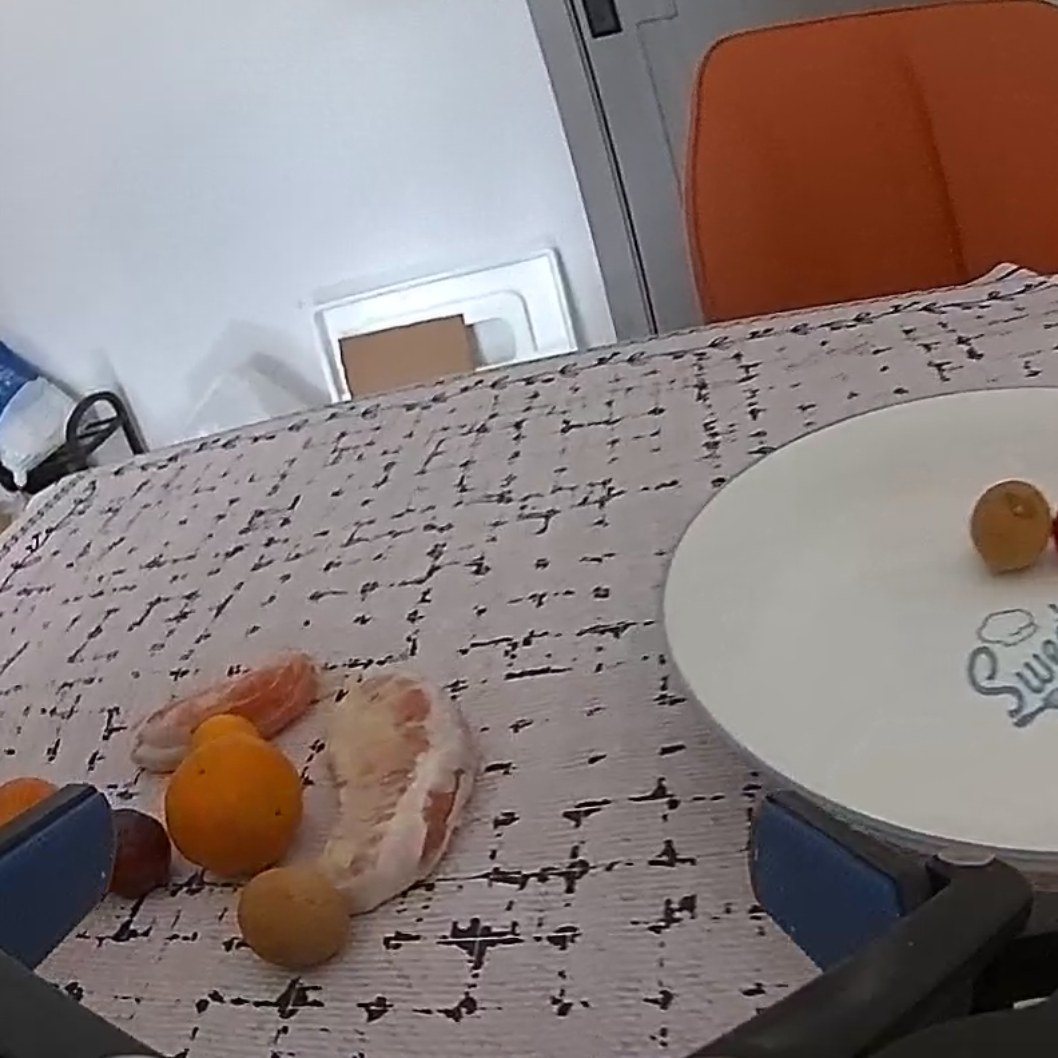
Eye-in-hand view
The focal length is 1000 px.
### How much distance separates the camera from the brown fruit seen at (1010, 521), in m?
~0.256 m

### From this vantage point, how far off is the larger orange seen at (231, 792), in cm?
~25.6 cm

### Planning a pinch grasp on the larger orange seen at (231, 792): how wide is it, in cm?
~3.7 cm

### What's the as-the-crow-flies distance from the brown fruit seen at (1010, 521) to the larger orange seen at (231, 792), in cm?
~23.3 cm

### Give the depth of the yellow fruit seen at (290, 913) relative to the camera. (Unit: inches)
~8.8 in

